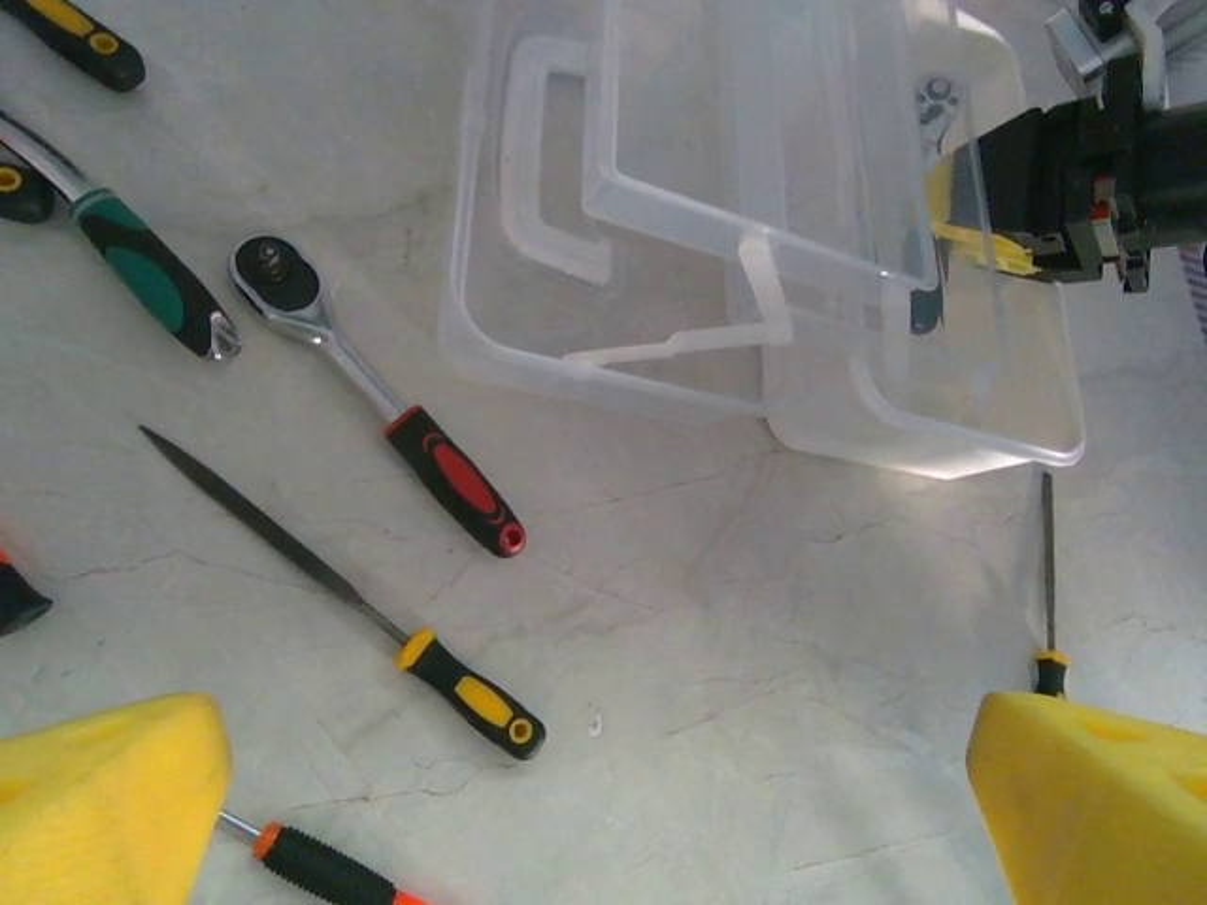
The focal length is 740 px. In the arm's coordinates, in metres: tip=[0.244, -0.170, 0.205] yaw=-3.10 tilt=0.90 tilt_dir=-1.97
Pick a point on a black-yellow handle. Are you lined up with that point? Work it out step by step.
Black-yellow handle: at (472, 696)
Where the gripper would land if lowered vertically: (336, 722)
Offset right in the image ≈ 0.042 m
Offset up in the image ≈ 0.008 m
Image right, in the arm's axes = (cos(yaw), sin(yaw)) = (cos(-3.10), sin(-3.10)) = (-0.999, -0.042)
Image up, in the arm's axes = (-sin(yaw), cos(yaw)) = (0.042, -0.999)
Move = offset right × image right + offset up × image up = 0.042 × (-0.999, -0.042) + 0.008 × (0.042, -0.999) = (-0.042, -0.010) m
Goal = tip + move = (0.244, -0.170) + (-0.042, -0.010) = (0.202, -0.180) m
Length of the move = √((-0.042)² + (-0.010)²) = 0.043 m
Lined up (within 0.02 m)? 0.043 ≥ 0.02, so no
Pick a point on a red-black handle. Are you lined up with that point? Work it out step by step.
Red-black handle: at (380, 387)
Where the gripper would land if lowered vertically: (336, 722)
Offset right in the image ≈ 0.003 m
Offset up in the image ≈ 0.120 m
Image right, in the arm's axes = (cos(yaw), sin(yaw)) = (cos(-3.10), sin(-3.10)) = (-0.999, -0.042)
Image up, in the arm's axes = (-sin(yaw), cos(yaw)) = (0.042, -0.999)
Move = offset right × image right + offset up × image up = 0.003 × (-0.999, -0.042) + 0.120 × (0.042, -0.999) = (0.002, -0.120) m
Goal = tip + move = (0.244, -0.170) + (0.002, -0.120) = (0.246, -0.290) m
Length of the move = √(0.002² + (-0.120)²) = 0.120 m
Lined up (within 0.02 m)? 0.120 ≥ 0.02, so no
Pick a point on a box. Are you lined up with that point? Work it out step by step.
Box: at (906, 444)
Where the gripper would land if lowered vertically: (336, 722)
Offset right in the image ≈ 0.229 m
Offset up in the image ≈ 0.117 m
Image right, in the arm's axes = (cos(yaw), sin(yaw)) = (cos(-3.10), sin(-3.10)) = (-0.999, -0.042)
Image up, in the arm's axes = (-sin(yaw), cos(yaw)) = (0.042, -0.999)
Move = offset right × image right + offset up × image up = 0.229 × (-0.999, -0.042) + 0.117 × (0.042, -0.999) = (-0.224, -0.127) m
Goal = tip + move = (0.244, -0.170) + (-0.224, -0.127) = (0.020, -0.297) m
Length of the move = √((-0.224)² + (-0.127)²) = 0.257 m
Lined up (within 0.02 m)? 0.257 ≥ 0.02, so no
